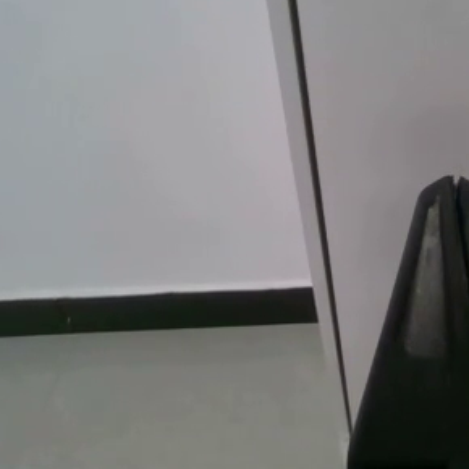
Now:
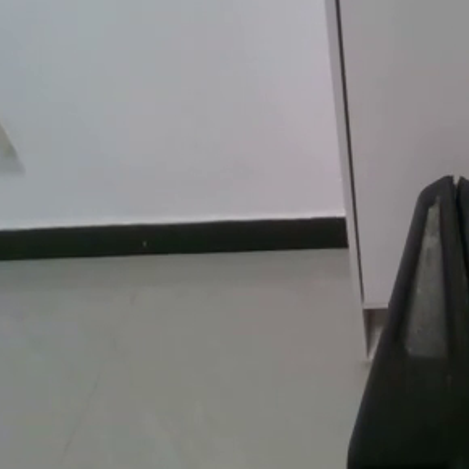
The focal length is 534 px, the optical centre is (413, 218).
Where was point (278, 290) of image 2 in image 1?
[237, 386]
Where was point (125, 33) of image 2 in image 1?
out of view
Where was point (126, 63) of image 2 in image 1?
[6, 92]
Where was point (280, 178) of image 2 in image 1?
[238, 240]
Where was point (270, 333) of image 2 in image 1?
[222, 456]
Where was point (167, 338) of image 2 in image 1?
[80, 463]
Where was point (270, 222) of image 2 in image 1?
[229, 294]
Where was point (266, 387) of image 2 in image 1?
out of view
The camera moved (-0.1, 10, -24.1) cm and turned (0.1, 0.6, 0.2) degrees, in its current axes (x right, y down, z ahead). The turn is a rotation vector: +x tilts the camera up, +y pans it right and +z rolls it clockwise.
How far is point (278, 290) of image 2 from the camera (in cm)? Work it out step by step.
In image 1: (237, 386)
Lens distortion: small
Without the rotation = (237, 386) rotated by (-0.1, -0.6, -0.2) degrees = (231, 388)
Disparity in y = 388 - 290 = 98 px
Pixels from centre = 388 - 218 = 170 px
Depth = (focal length * move down - pixels from centre * move ahead) / disparity = (534 * 10 - 170 * (-24.1)) / 98 = (5340 - (-4097)) / 98 = 9437 / 98 = 96.3 cm
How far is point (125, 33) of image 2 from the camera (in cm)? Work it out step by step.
In image 1: out of view, so can't triangulate
Estimated depth ≈ 74.7 cm
